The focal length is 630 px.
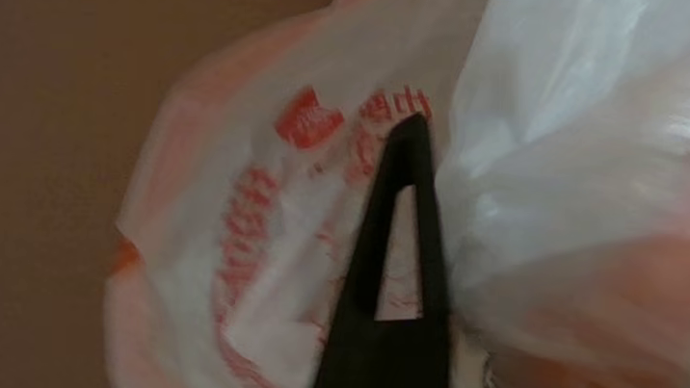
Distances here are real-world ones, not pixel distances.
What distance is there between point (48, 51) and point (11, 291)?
148mm

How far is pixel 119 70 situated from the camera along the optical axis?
1.527ft

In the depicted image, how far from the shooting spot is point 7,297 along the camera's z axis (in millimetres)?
376

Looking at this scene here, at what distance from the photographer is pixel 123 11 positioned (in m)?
0.471

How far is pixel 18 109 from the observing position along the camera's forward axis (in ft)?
1.262

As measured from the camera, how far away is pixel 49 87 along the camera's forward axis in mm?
407

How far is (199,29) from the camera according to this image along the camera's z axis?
56.6 cm

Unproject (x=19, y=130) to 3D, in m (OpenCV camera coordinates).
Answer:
(-0.190, -0.038, 0.384)

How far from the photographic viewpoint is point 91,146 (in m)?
0.440

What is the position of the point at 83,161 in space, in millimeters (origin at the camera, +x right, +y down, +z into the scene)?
(-173, -23, 432)

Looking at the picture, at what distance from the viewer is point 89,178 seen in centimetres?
43.8

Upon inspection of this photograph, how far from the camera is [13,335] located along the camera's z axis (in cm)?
37.9

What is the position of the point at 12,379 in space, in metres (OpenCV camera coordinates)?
(-0.187, 0.104, 0.378)
